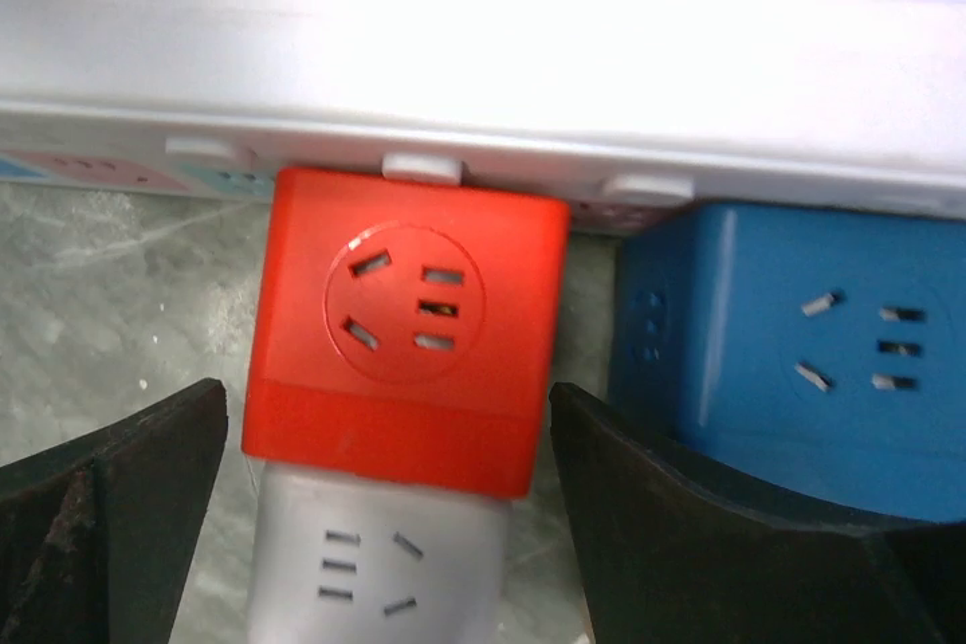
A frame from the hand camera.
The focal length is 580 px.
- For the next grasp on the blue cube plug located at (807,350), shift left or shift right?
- Right.
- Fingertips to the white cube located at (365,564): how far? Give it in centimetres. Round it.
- About 4 cm.
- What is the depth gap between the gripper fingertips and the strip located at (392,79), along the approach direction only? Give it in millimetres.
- About 9 mm.
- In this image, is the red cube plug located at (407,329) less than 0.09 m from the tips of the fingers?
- Yep.
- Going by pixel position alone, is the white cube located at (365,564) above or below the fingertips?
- Below.
